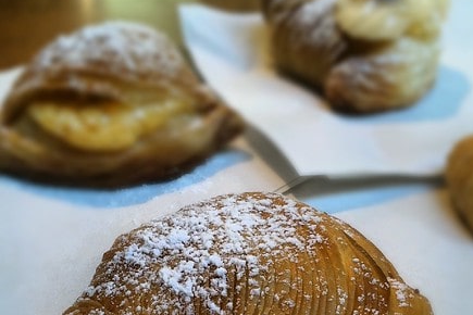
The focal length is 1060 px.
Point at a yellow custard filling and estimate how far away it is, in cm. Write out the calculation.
Position in the image: (103, 123)
Endpoints: (34, 121), (188, 110)
Span in pixels = √((188 - 34)² + (121 - 110)²) = 154 px
True span ≈ 6.4 cm
Distance from the camera = focal length × true span / span in pixels = 1060 × 6.4 / 154 = 44.1 cm
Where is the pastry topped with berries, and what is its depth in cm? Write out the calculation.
Position in the image: (357, 28)
Endpoints: (263, 9), (439, 48)
Span in pixels = √((439 - 263)² + (48 - 9)²) = 180 px
True span ≈ 9.0 cm
Distance from the camera = focal length × true span / span in pixels = 1060 × 9.0 / 180 = 53.0 cm
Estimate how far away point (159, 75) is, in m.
0.448
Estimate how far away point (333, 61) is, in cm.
53.6
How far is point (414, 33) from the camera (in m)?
0.532
